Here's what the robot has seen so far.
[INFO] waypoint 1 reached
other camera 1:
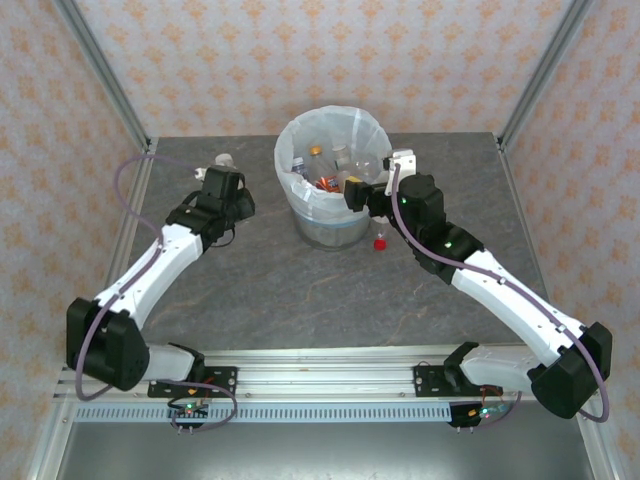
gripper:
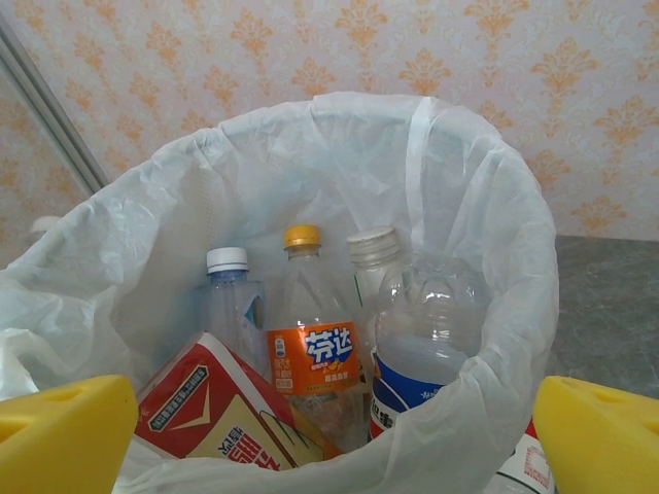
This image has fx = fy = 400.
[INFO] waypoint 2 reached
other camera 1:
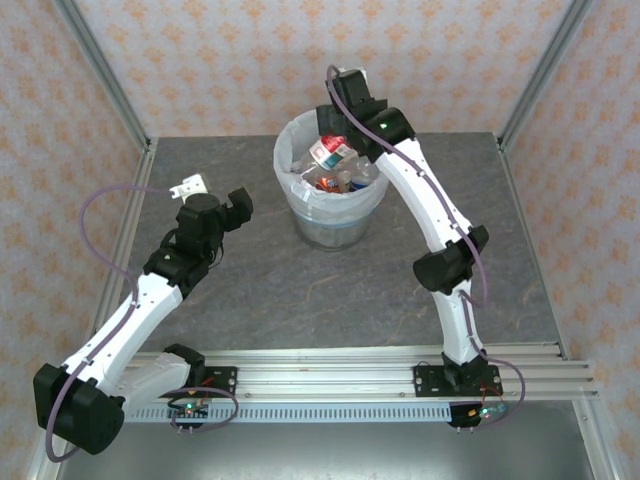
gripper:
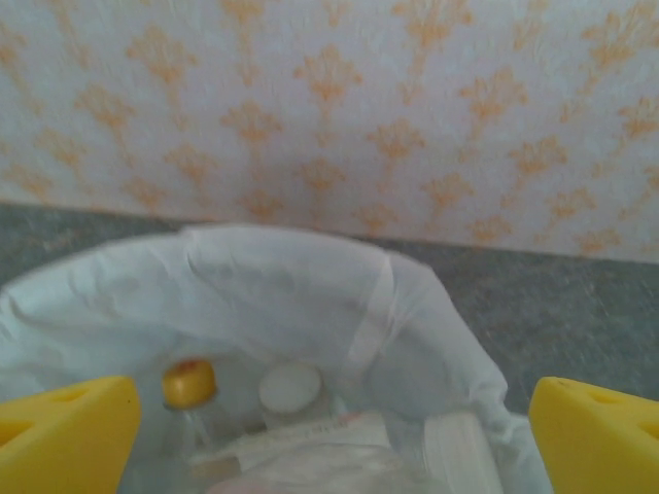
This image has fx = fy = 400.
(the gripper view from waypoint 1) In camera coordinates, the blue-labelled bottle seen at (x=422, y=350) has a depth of 244 mm.
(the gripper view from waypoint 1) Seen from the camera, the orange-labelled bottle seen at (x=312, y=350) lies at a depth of 301 mm.
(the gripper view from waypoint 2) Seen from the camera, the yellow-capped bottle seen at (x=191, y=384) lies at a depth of 232 mm.
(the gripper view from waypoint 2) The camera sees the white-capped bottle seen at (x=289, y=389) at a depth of 226 mm.
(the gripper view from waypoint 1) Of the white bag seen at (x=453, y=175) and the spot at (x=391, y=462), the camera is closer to the spot at (x=391, y=462).
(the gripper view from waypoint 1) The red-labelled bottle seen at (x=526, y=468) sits 293 mm from the camera.
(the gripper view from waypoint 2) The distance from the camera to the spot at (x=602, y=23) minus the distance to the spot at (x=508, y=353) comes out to -165 mm.
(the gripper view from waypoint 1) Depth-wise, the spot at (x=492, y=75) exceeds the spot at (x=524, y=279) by 296 mm.
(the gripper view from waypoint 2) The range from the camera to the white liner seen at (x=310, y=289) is 167 mm.
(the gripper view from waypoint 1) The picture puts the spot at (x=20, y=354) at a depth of 163 mm.
